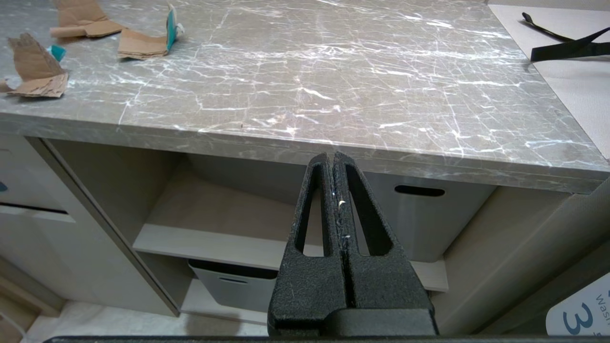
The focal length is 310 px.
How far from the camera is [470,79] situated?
1.456 ft

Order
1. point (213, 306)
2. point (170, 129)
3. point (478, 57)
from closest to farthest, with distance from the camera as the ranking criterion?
point (170, 129) < point (478, 57) < point (213, 306)

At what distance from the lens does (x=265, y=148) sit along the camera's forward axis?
1.179ft

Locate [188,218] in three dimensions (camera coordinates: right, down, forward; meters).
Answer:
(-0.299, 0.122, 0.785)

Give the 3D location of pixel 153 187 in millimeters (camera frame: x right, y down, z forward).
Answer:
(-390, 45, 787)

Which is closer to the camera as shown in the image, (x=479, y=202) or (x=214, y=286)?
(x=479, y=202)

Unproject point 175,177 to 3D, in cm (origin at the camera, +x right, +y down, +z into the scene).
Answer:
(-37.0, 2.1, 87.7)

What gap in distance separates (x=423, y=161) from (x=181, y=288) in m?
0.94

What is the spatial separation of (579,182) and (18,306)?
4.649 feet

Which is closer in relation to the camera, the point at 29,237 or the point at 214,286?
the point at 29,237

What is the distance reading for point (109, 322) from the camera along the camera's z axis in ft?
3.35

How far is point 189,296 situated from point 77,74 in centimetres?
83.6

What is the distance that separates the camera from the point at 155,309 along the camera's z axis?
1002 millimetres

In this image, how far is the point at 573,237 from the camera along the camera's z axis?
1.353 feet

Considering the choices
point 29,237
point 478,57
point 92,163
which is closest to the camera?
point 478,57

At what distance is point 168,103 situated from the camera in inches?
15.43

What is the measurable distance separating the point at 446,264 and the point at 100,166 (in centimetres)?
76.0

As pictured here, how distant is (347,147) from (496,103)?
0.732 ft

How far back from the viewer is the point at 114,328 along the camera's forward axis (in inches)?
39.78

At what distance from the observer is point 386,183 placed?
509 millimetres

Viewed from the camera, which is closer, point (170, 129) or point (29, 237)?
point (170, 129)

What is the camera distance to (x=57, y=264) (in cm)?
81.9

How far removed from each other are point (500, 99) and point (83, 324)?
131.5cm
